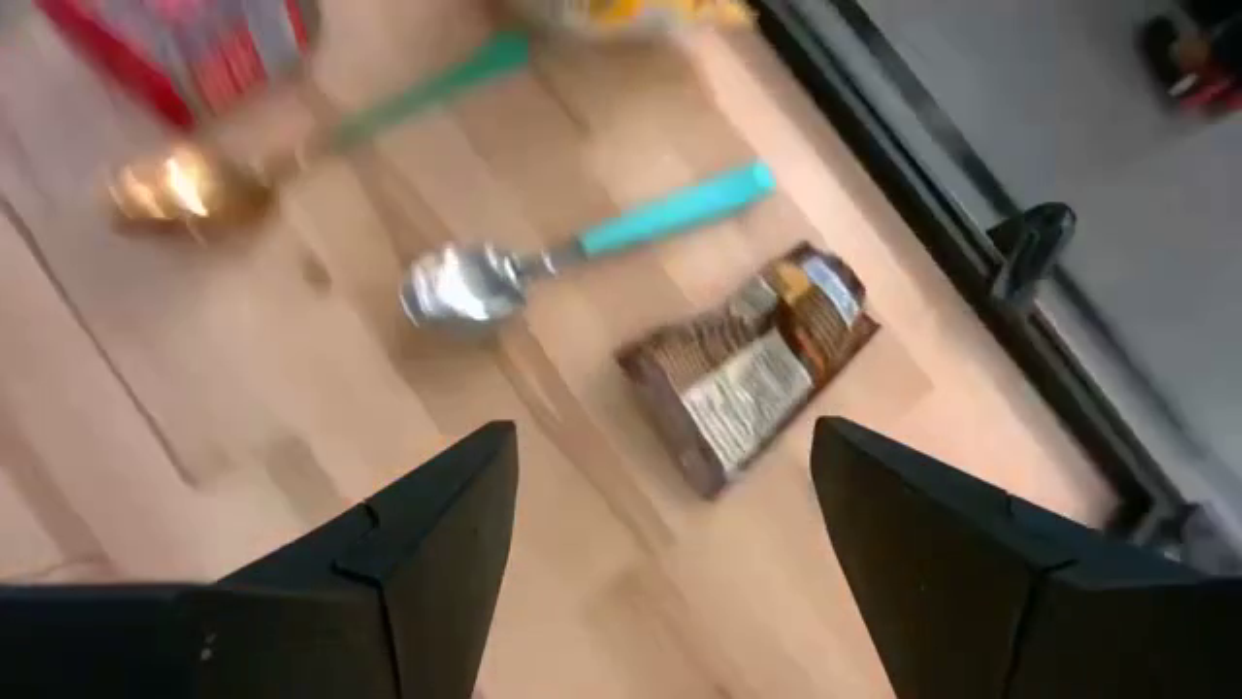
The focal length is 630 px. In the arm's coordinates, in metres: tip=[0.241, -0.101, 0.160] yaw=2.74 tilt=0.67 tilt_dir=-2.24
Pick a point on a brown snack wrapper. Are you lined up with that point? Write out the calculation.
Brown snack wrapper: pixel (726, 369)
Where the gripper would land, going straight down: (563, 497)
Offset right in the image ~ 0.075 m
Offset up in the image ~ 0.059 m
Image right, in the arm's axes = (cos(yaw), sin(yaw)) = (cos(2.74), sin(2.74)) = (-0.920, 0.391)
Image up, in the arm's axes = (-sin(yaw), cos(yaw)) = (-0.391, -0.920)
Move = offset right * image right + offset up * image up = 0.075 * (-0.920, 0.391) + 0.059 * (-0.391, -0.920) = (-0.092, -0.025) m
Goal = tip + move = (0.241, -0.101) + (-0.092, -0.025) = (0.149, -0.126) m
Length of the move = sqrt((-0.092)**2 + (-0.025)**2) = 0.095 m
Lined up (within 0.02 m)? 0.095 >= 0.02, so no
